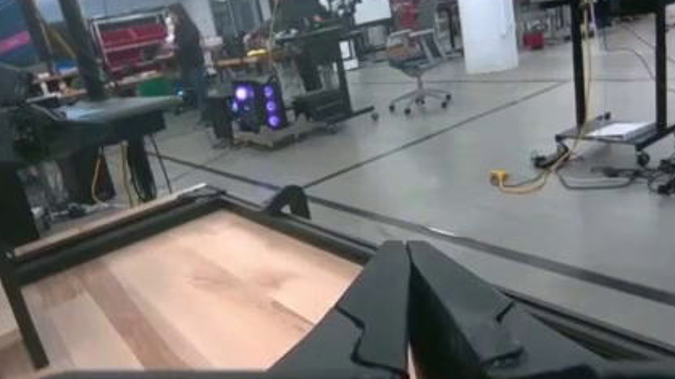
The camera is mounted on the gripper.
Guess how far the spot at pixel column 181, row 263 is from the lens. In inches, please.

25.4in.

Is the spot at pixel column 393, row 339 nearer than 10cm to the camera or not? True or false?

True.

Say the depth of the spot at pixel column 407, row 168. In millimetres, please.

3596mm.

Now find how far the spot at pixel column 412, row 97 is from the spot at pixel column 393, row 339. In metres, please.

5.458m.

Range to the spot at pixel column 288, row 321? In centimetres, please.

47.2cm.

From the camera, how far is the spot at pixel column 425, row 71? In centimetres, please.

574.0cm.

